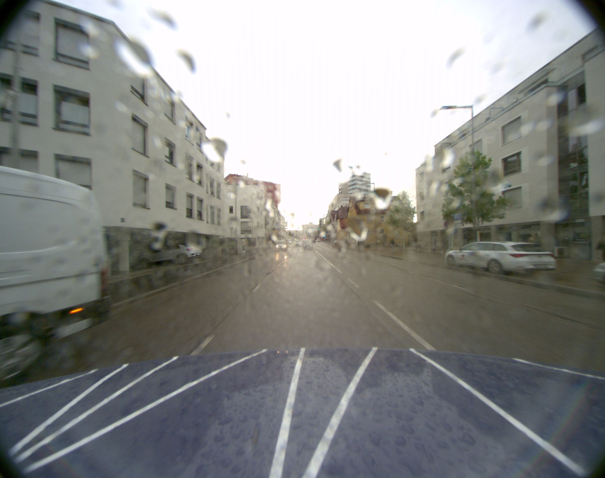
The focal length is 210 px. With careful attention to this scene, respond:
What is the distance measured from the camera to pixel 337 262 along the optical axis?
15.1 m

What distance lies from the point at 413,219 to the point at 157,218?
28854 millimetres

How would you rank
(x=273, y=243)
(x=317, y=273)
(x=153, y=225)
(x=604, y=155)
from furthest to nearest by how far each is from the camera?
(x=273, y=243)
(x=604, y=155)
(x=153, y=225)
(x=317, y=273)

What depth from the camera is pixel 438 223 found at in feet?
95.3

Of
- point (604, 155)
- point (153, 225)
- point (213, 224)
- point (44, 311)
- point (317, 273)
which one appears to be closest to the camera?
point (44, 311)

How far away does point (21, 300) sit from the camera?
240cm

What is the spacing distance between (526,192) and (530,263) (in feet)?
46.9

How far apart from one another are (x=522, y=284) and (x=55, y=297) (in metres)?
12.7

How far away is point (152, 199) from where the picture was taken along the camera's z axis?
11822 mm

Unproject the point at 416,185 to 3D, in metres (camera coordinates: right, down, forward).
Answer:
(18.27, -8.97, 34.27)

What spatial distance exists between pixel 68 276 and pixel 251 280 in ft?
21.3

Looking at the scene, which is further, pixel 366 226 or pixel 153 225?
pixel 366 226

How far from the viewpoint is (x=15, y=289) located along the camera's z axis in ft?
7.74

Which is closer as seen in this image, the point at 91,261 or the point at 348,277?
the point at 91,261

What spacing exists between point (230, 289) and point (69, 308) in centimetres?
479

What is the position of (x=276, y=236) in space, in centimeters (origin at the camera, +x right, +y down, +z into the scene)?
(-647, -110, 5010)

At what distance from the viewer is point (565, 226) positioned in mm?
16317

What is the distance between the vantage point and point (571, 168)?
15267mm

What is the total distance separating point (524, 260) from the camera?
8347 millimetres

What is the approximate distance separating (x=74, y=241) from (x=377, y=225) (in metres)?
43.2

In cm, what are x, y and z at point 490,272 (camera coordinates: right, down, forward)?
(822, 136, 933)

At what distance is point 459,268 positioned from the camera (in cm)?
1184

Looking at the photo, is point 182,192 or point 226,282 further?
point 182,192
